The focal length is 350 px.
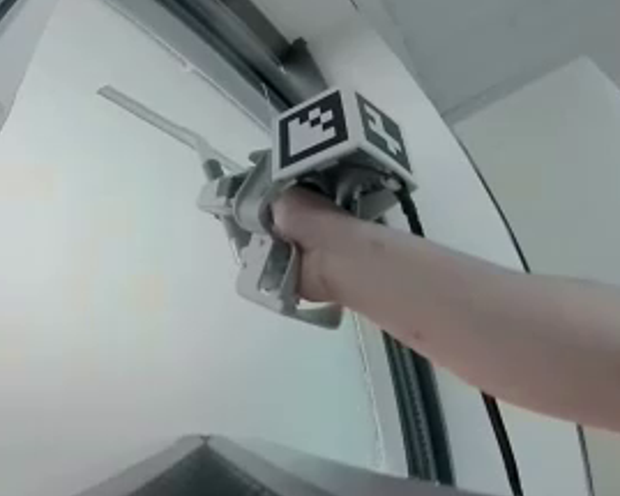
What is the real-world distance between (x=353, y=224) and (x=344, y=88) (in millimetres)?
94

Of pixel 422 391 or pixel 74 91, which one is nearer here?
pixel 74 91

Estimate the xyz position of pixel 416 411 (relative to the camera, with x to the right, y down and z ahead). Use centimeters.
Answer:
(21.4, 30.6, 64.2)

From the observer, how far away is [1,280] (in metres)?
0.172

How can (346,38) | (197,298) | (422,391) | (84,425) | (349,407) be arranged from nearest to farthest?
(84,425) < (197,298) < (349,407) < (422,391) < (346,38)

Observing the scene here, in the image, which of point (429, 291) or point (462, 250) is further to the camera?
point (462, 250)

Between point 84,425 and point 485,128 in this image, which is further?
point 485,128

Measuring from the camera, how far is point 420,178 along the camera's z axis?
905 mm

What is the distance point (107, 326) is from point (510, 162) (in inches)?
35.14

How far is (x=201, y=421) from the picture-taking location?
0.282m

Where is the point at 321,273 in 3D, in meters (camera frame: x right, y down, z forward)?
(0.008, 0.017, 0.244)

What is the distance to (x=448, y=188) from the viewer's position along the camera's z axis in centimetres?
85.9

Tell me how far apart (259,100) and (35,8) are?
1.501 ft

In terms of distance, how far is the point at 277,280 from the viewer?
25.2cm

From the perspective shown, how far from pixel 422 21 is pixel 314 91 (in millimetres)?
1001

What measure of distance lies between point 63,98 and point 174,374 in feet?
1.004

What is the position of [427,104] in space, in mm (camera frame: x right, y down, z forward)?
(336, -393, 964)

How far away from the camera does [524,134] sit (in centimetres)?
81.0

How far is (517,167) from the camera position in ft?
2.618

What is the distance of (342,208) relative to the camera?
263 millimetres

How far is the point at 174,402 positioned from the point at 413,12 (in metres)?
2.004

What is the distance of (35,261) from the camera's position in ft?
0.661

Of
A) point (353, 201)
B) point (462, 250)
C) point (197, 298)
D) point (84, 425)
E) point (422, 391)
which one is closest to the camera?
point (84, 425)
